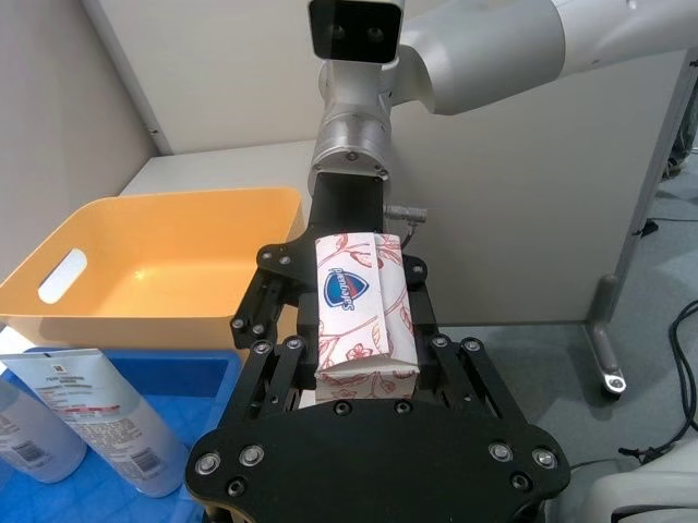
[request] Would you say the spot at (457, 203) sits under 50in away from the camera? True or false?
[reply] true
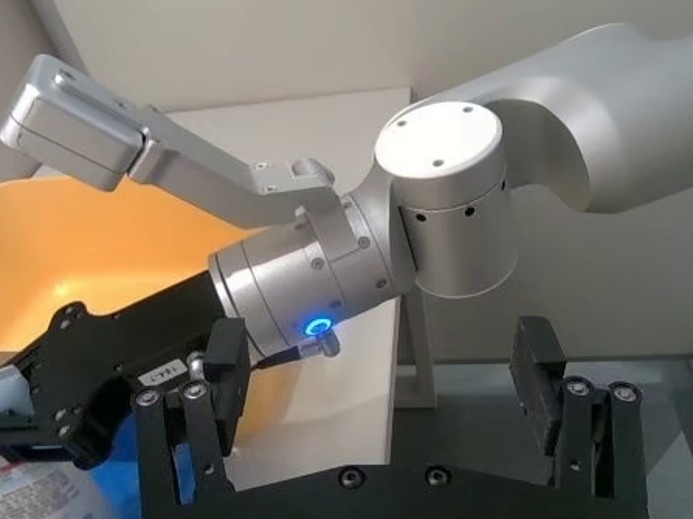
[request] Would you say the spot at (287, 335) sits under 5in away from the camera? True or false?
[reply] false
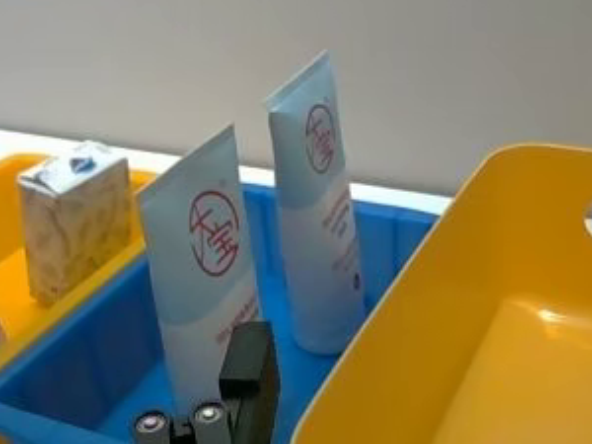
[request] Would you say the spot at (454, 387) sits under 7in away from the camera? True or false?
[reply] false
